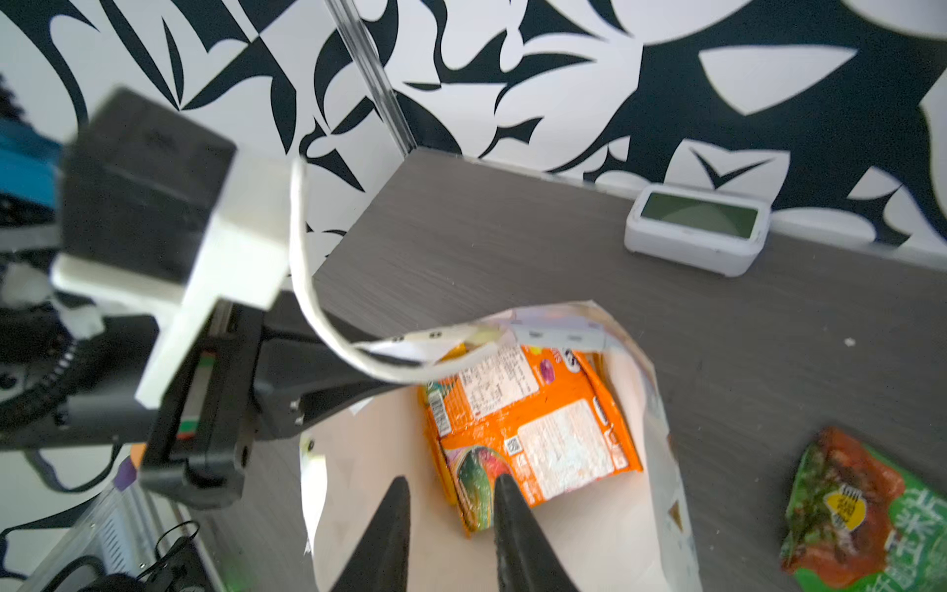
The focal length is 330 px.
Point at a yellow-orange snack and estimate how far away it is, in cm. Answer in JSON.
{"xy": [524, 416], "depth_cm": 27.6}
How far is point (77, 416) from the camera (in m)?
0.126
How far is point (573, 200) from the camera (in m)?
0.519
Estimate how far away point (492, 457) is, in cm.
27.7
